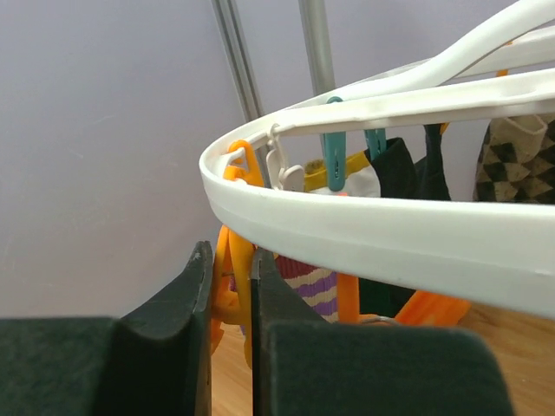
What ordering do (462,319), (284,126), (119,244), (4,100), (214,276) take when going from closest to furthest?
(214,276), (284,126), (4,100), (462,319), (119,244)

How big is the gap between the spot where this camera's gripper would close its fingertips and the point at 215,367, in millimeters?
65

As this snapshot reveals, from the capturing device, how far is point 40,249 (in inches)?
20.62

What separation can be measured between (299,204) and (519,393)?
1.660 feet

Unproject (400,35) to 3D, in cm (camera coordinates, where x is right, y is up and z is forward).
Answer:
(17.2, 24.4, 53.3)

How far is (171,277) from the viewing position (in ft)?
2.39

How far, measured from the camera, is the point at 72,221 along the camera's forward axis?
1.813 ft

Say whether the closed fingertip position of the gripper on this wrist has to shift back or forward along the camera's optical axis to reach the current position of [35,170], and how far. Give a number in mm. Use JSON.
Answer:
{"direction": "forward", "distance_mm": 349}

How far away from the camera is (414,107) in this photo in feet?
0.53

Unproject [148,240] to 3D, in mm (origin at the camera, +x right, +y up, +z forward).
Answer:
(-236, -59, 667)

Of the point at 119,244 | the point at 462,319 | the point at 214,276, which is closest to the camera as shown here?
the point at 214,276

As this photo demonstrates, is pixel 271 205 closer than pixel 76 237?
Yes

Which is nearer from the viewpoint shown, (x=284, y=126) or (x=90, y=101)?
(x=284, y=126)

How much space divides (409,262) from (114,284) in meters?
0.63

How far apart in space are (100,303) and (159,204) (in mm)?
200

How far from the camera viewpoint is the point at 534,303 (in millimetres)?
84

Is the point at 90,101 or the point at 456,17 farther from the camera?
the point at 90,101

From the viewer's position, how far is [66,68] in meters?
0.50

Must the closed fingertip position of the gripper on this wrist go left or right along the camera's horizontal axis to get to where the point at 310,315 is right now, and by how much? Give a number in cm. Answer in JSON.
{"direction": "right", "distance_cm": 2.3}

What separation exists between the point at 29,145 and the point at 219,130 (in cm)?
34.9

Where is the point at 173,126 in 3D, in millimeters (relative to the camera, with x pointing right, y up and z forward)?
(-186, 147, 656)

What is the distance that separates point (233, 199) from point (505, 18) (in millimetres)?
184

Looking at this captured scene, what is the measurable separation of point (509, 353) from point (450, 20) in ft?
1.43

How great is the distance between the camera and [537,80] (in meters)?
0.15

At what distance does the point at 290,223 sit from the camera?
117 millimetres

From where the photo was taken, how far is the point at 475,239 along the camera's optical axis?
3.45 inches

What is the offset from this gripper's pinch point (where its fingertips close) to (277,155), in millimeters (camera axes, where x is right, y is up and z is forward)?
(16, 44, 35)
